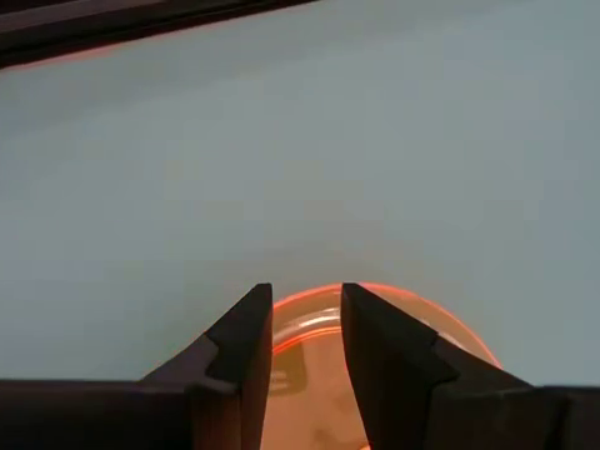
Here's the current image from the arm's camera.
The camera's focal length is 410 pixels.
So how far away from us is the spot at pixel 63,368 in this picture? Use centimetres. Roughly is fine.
14 cm
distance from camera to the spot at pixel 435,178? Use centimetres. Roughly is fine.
20 cm
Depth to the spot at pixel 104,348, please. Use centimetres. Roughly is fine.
14 cm
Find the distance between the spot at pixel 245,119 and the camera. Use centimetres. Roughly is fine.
18 cm
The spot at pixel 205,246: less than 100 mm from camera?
no
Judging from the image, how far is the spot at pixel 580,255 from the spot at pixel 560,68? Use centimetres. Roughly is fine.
11 cm
